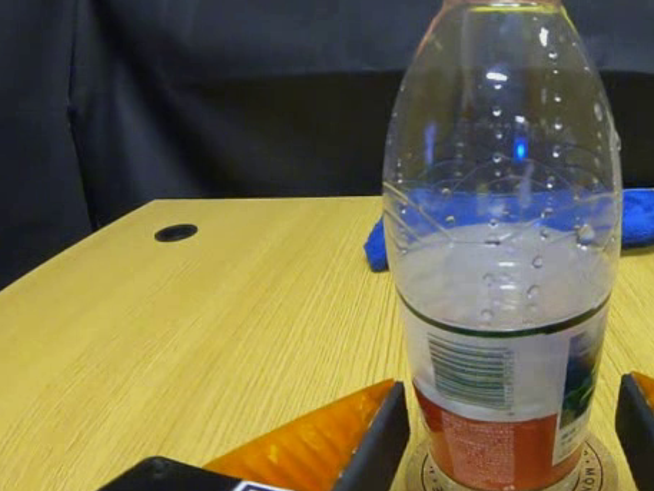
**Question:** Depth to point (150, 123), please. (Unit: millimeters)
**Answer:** 640 millimeters

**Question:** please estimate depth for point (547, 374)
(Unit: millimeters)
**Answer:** 89 millimeters

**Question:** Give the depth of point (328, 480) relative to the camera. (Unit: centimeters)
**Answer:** 9.4 centimeters

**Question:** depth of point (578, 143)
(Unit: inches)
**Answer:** 2.9 inches

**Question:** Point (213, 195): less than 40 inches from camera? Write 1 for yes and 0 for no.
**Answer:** 1

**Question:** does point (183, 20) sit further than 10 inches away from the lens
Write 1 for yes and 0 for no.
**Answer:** 1

